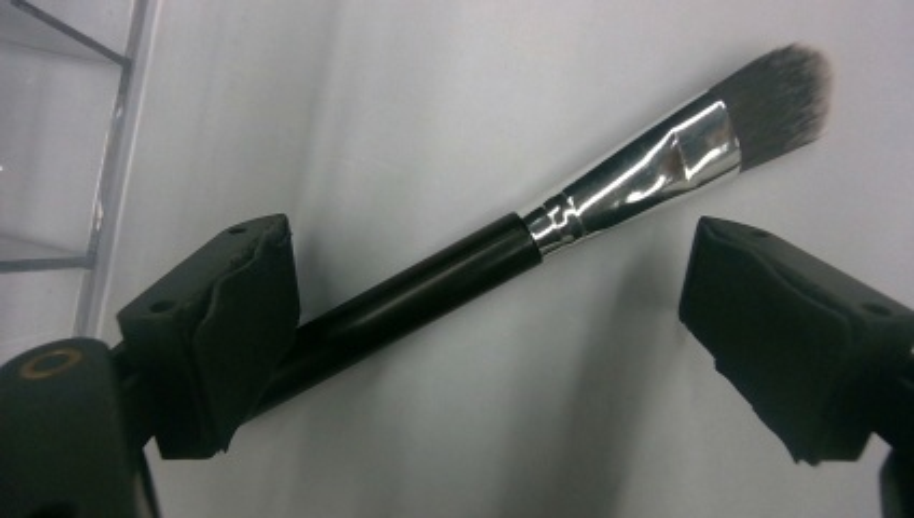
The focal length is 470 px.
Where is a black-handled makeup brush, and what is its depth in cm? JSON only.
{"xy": [757, 115], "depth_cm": 9.3}
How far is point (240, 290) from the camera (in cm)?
6.9
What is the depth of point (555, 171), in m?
0.098
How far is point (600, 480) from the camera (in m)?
0.101
